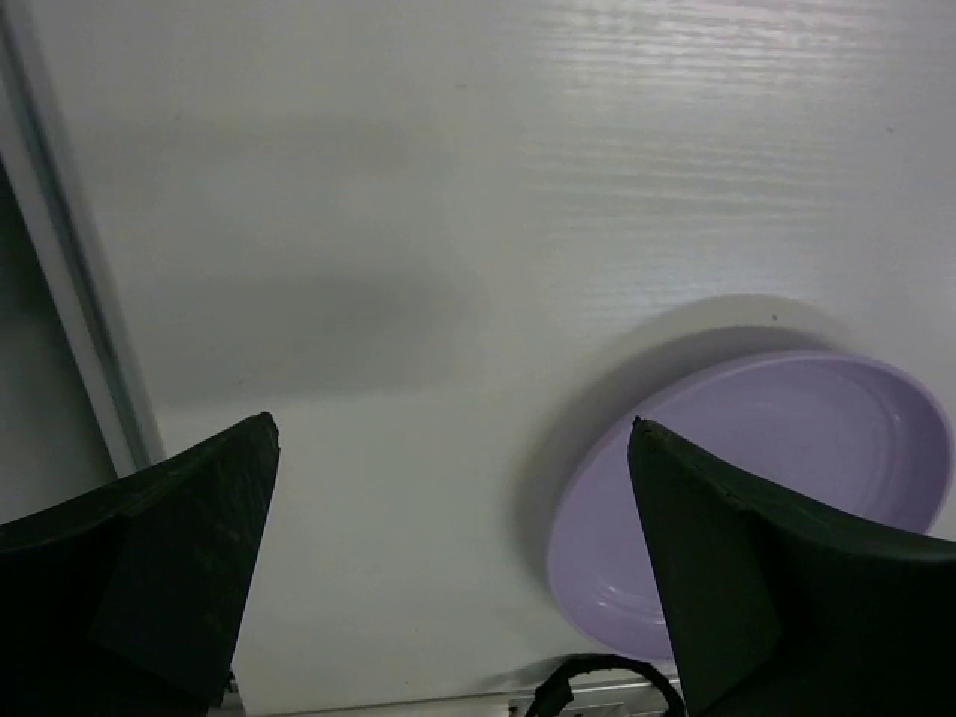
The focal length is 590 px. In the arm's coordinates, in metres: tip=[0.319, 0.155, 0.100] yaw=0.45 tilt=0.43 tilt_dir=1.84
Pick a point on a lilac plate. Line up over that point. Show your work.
Lilac plate: pixel (841, 429)
Where the gripper would land: (446, 305)
Offset right in the image ~ 0.187 m
Offset up in the image ~ -0.073 m
Image right, in the arm's axes = (cos(yaw), sin(yaw)) = (cos(0.45), sin(0.45)) = (0.900, 0.435)
Image up, in the arm's axes = (-sin(yaw), cos(yaw)) = (-0.435, 0.900)
Move = offset right * image right + offset up * image up = 0.187 * (0.900, 0.435) + (-0.073) * (-0.435, 0.900) = (0.200, 0.016) m
Goal = tip + move = (0.319, 0.155) + (0.200, 0.016) = (0.519, 0.171) m
Length of the move = sqrt(0.200**2 + 0.016**2) = 0.201 m
Already lined up (within 0.02 m)? 0.201 >= 0.02, so no
